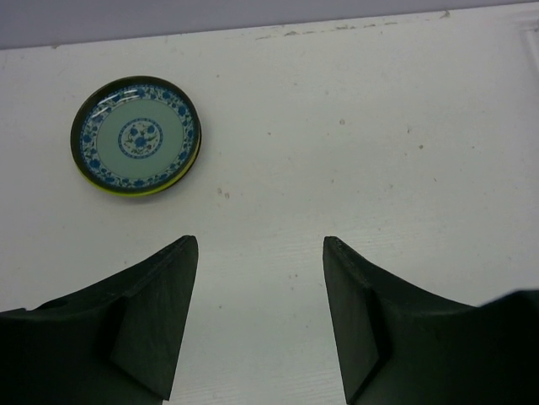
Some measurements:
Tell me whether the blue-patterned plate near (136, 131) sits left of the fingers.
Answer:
Yes.
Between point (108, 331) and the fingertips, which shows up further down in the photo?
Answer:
Point (108, 331).
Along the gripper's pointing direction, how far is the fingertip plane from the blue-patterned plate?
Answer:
10 inches.
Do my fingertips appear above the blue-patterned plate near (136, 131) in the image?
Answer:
No.
